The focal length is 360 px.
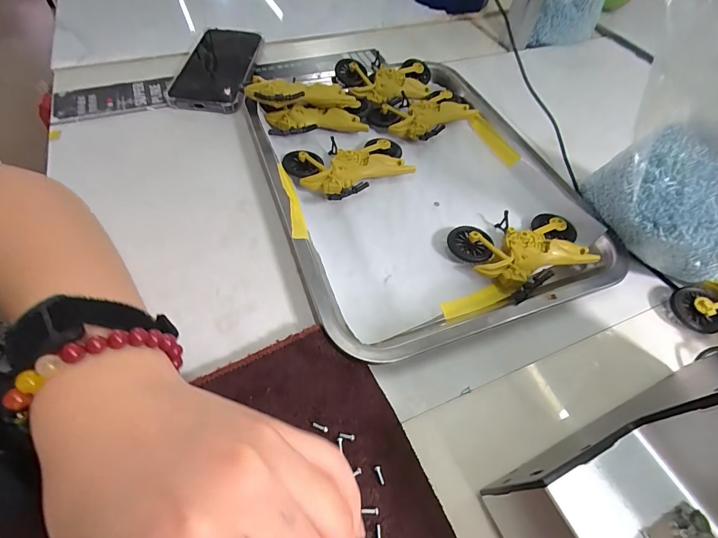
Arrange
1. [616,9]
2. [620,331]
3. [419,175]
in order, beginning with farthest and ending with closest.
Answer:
[616,9] → [419,175] → [620,331]

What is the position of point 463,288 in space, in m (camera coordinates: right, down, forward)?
(0.085, 0.016, 0.292)

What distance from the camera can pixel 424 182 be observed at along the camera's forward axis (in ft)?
1.168

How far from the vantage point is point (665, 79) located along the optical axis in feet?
0.787

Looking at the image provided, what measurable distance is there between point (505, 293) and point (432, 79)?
11.73 inches

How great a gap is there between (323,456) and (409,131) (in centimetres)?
32.7

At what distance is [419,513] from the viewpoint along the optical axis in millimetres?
200

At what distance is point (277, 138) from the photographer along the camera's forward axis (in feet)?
1.204

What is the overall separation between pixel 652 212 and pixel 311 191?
0.882ft

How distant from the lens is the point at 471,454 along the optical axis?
0.743 feet

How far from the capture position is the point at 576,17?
51.4 cm

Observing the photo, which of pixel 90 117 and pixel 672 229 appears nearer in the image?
pixel 672 229

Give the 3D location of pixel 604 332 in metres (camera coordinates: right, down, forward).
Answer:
(0.190, 0.049, 0.279)

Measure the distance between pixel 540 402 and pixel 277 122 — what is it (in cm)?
34.0

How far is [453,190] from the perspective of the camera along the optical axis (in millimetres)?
352

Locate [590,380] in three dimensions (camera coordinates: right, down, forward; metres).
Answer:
(0.166, 0.080, 0.259)

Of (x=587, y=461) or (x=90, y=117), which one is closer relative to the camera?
(x=587, y=461)

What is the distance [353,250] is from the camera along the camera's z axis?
30.9 cm

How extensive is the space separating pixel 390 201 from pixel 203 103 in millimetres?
228

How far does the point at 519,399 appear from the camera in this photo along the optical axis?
0.809 feet

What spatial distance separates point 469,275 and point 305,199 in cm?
16.1

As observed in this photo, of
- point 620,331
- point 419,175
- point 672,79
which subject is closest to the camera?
point 672,79

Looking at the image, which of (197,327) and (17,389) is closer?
(17,389)
